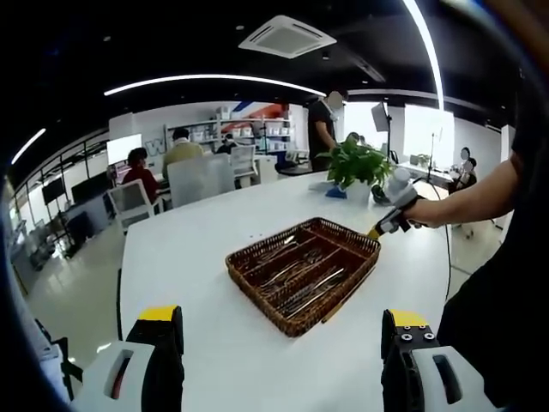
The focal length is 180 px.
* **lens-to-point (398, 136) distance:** 387.8 cm
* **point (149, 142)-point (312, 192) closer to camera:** Point (312, 192)
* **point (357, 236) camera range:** 51.7 cm
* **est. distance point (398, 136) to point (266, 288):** 536.7 cm
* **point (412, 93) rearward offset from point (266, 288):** 251.8 cm
